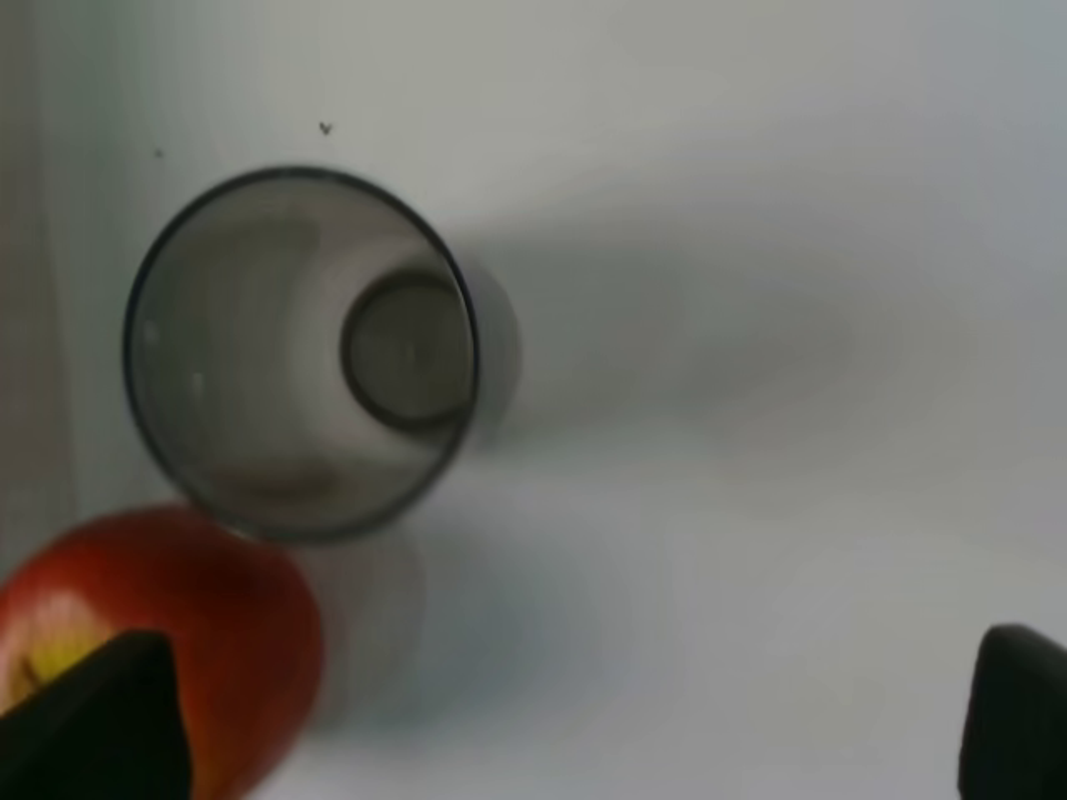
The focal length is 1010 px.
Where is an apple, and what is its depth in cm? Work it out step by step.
Pixel: (230, 600)
Edge pixels: (15, 575), (310, 707)
Size in pixels = √((310 − 15)² + (707 − 575)²) = 323 px
True size ≈ 8.3 cm
Distance = focal length × true size / size in pixels = 1010 × 8.3 / 323 = 26.0 cm
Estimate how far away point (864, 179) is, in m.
0.293
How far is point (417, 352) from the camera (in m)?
0.307
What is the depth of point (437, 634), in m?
0.309
